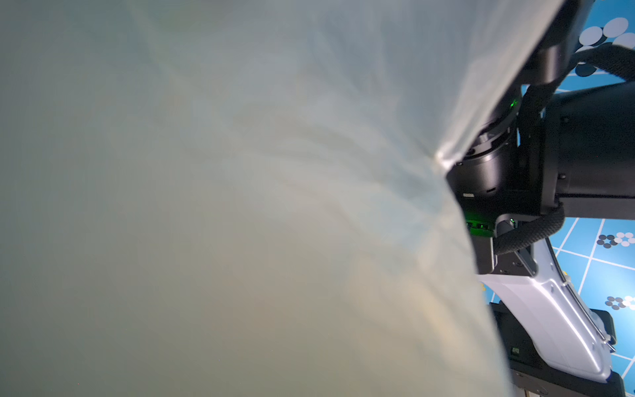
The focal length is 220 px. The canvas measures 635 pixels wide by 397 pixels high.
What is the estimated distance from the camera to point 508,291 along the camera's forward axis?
200 mm

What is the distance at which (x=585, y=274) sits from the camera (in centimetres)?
57.9

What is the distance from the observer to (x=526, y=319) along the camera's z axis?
215 mm

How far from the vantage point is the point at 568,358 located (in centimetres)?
22.2
